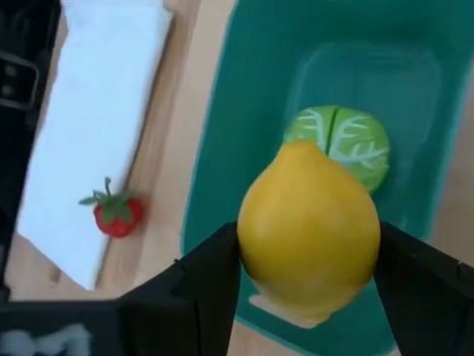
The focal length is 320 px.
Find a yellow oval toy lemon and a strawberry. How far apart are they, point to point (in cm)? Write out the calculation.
Yellow oval toy lemon: pixel (309, 236), depth ≈ 8.1 cm
Strawberry: pixel (118, 211), depth ≈ 22.6 cm
Offset in the image plane ≈ 12.0 cm
Depth offset = 22.6 - 8.1 = 14.5 cm
Total distance = √(offset in the image plane² + depth offset²) = √(12.0² + 14.5²) = 18.8 cm
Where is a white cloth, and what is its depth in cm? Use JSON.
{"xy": [85, 148], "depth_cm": 27.5}
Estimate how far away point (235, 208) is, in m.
0.176
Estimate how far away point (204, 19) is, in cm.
23.5
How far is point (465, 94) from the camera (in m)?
0.122
